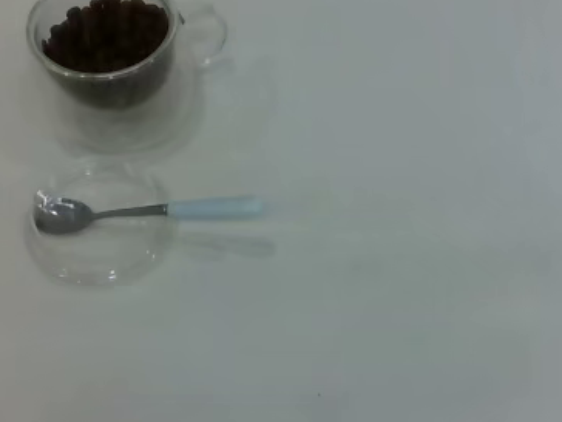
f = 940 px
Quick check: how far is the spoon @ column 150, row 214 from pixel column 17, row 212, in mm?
Estimated: 80 millimetres.
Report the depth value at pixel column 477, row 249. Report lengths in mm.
Pixel column 477, row 249 sits about 549 millimetres away.
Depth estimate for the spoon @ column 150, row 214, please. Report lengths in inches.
Close to 22 inches.
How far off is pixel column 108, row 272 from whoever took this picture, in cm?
Estimated at 55 centimetres.
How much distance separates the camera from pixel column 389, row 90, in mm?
About 623 millimetres from the camera.
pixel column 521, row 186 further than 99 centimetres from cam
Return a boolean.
false
